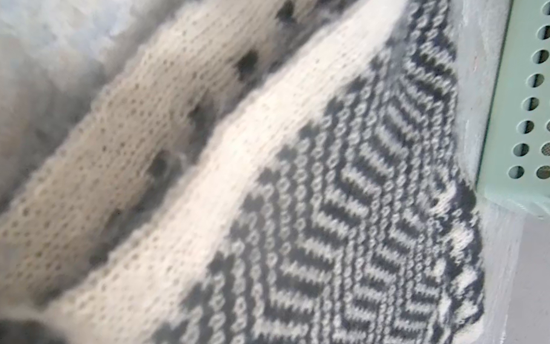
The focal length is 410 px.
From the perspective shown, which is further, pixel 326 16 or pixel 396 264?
pixel 396 264

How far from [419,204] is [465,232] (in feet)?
0.237

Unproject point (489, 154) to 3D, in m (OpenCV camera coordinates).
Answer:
(0.148, -0.006, 0.351)

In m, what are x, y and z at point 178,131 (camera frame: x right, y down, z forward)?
(-0.023, -0.009, 0.095)

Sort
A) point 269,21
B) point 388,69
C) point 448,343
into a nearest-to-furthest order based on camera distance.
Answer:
1. point 269,21
2. point 388,69
3. point 448,343

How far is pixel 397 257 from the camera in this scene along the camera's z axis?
0.187 meters

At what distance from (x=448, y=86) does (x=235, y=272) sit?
0.144 m

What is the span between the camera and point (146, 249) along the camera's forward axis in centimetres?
7.4

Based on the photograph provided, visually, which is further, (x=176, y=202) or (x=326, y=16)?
(x=326, y=16)

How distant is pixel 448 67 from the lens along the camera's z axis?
0.204 m

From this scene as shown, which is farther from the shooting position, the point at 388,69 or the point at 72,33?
the point at 388,69

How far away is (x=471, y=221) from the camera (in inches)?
10.36

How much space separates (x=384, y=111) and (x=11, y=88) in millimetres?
122

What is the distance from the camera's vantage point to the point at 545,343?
0.645 meters

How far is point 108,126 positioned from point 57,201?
0.018 metres

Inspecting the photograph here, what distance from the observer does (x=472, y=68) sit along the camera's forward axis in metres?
0.303

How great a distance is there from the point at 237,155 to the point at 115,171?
0.090 feet

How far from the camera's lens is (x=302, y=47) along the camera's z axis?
11.4 centimetres

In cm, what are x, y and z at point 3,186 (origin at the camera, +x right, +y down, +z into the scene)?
(-4.8, 0.2, 6.5)

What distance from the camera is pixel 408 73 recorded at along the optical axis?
6.75 inches

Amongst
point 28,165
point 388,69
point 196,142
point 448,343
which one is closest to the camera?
point 28,165

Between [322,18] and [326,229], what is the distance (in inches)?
2.19

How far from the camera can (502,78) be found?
0.353 metres
